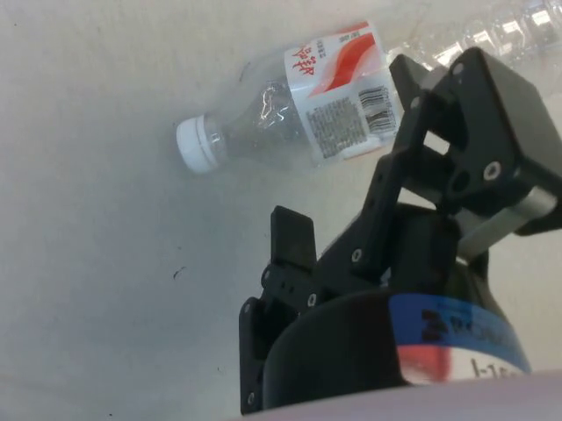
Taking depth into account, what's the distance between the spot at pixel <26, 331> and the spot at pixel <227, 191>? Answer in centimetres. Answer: 22.5 cm
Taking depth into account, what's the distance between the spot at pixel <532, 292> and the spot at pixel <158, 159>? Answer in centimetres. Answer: 31.0 cm
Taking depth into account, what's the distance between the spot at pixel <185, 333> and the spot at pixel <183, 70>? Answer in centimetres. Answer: 23.6 cm
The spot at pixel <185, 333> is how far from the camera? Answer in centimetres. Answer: 45.7 cm
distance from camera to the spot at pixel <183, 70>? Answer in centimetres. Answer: 31.2 cm
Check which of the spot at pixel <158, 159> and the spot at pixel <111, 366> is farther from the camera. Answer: The spot at pixel <111, 366>
